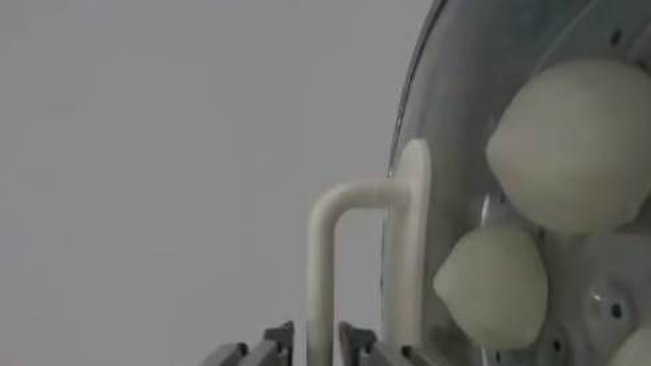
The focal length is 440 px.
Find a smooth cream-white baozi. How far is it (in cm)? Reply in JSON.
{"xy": [587, 91], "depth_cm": 19.7}
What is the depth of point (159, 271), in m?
0.550
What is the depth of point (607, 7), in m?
0.204
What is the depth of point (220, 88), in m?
0.503
